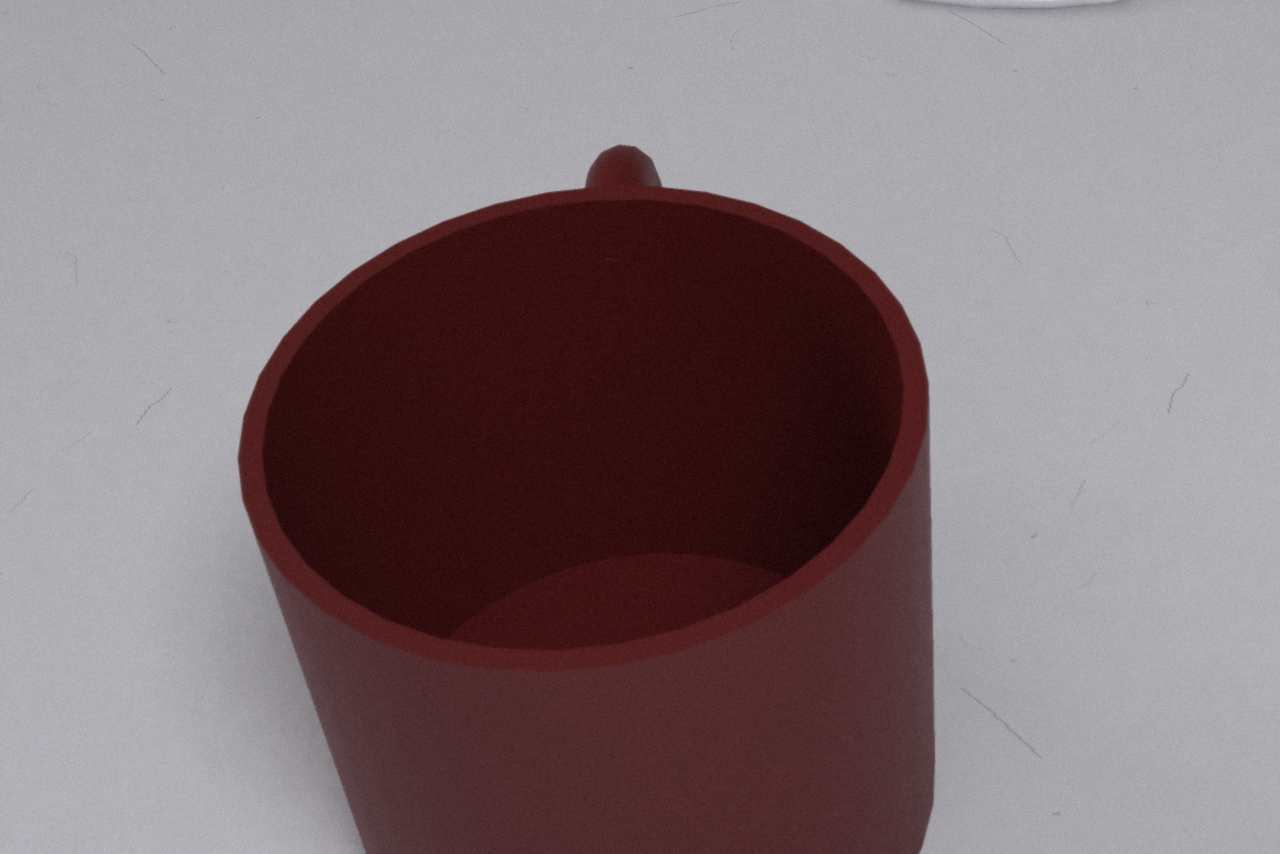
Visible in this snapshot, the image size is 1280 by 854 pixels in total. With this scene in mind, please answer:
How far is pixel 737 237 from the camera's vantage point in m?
0.281

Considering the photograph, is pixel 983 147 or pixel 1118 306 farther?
pixel 983 147

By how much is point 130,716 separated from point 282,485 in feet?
0.264

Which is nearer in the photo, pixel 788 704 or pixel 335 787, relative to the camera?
pixel 788 704

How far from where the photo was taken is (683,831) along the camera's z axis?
0.814 ft

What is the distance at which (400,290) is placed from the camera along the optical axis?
0.927 feet

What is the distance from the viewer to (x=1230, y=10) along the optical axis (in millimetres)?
430

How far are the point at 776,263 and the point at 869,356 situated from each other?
0.019m

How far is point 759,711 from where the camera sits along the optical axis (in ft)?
0.781

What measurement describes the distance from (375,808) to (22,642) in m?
0.101

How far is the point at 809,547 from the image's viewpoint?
318 mm

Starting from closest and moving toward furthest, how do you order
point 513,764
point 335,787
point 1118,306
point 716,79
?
point 513,764, point 335,787, point 1118,306, point 716,79

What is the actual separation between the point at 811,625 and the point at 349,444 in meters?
0.081

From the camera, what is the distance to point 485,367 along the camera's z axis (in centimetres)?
30.0

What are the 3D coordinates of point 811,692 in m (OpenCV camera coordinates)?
(0.020, 0.031, 0.242)

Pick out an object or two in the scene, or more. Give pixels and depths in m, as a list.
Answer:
- mug [608,505]: 0.326 m

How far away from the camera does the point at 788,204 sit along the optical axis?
40.0cm

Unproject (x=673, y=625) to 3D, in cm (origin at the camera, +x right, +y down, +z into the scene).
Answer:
(0.5, 3.1, 32.3)
